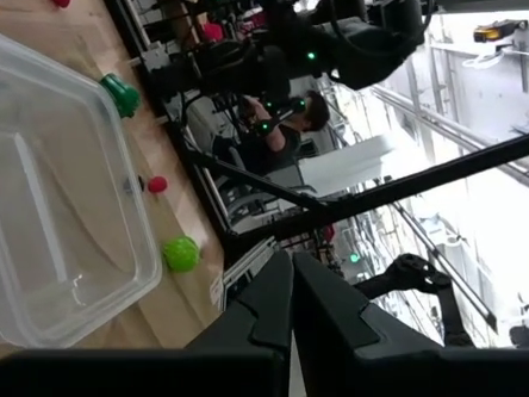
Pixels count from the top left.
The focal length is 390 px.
sideways alignment to the tupperware at (11, 202):
0.192 m left
the tupperware at (11, 202) forward separation from the gripper tips along the gripper's pointing direction:
0.165 m
